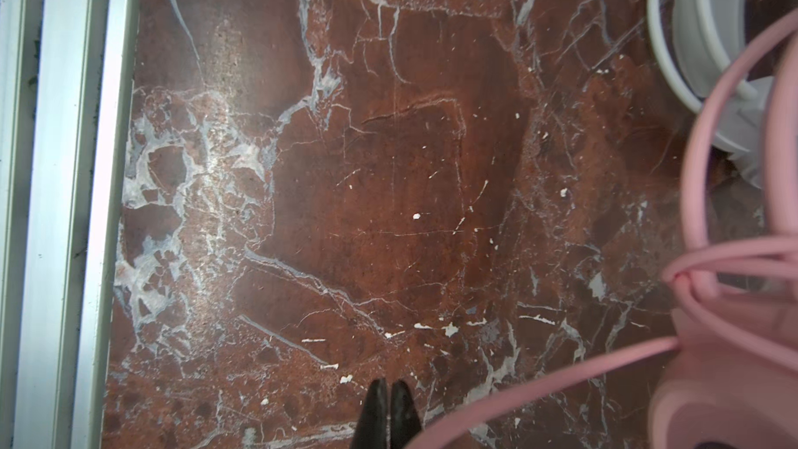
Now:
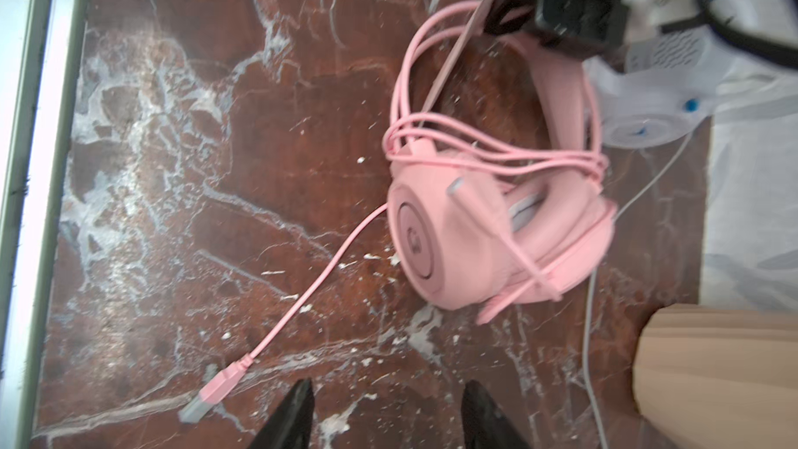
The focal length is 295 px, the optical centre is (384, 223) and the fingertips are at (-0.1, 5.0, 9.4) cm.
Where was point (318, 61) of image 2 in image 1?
[373, 101]
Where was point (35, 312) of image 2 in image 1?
[95, 371]
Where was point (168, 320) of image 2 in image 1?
[210, 383]
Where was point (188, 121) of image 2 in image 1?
[231, 180]
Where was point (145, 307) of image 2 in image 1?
[189, 369]
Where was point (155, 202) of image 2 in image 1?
[198, 266]
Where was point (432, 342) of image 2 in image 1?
[487, 423]
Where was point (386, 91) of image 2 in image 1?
[453, 132]
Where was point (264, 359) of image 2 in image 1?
[300, 427]
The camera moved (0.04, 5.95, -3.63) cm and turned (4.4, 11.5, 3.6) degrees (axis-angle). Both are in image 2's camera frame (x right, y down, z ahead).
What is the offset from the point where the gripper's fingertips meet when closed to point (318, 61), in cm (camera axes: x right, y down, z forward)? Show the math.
Match in image 1: (373, 101)
Lens distortion: small
With the camera's turn undone = (373, 101) rotated by (-4.4, -11.5, -3.6) degrees = (307, 126)
Disparity in y = 126 - 61 = 65 px
Pixels from centre = 126 - 223 = -97 px
Depth = (focal length × move down - pixels from centre × move ahead) / disparity = (295 × 5.95 - (-97) × (-3.63)) / 65 = (1755.25 - 352.11) / 65 = 1403.14 / 65 = 21.6 cm
Right of the camera ≈ -4.8 cm
Down from the camera ≈ -11.1 cm
Offset = (right, down, depth) - fingertips = (-4.8, -11.1, 21.6) - (-0.1, 5.0, 9.4) = (-4.7, -16.1, 12.2) cm
Between the fingers? no
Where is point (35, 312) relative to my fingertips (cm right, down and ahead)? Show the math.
Match in image 1: (95, 371)
Lens distortion: small
With the camera's turn undone = (95, 371) rotated by (-4.4, -11.5, -3.6) degrees = (-60, 475)
Disparity in y = 475 - 312 = 163 px
Pixels from centre = 475 - 223 = 252 px
Depth = (focal length × move down - pixels from centre × move ahead) / disparity = (295 × 5.95 - 252 × (-3.63)) / 163 = (1755.25 - (-914.76)) / 163 = 2670.01 / 163 = 16.4 cm
Right of the camera ≈ -19.5 cm
Down from the camera ≈ 4.6 cm
Offset = (right, down, depth) - fingertips = (-19.5, 4.6, 16.4) - (-0.1, 5.0, 9.4) = (-19.4, -0.4, 7.0) cm
Between the fingers? no
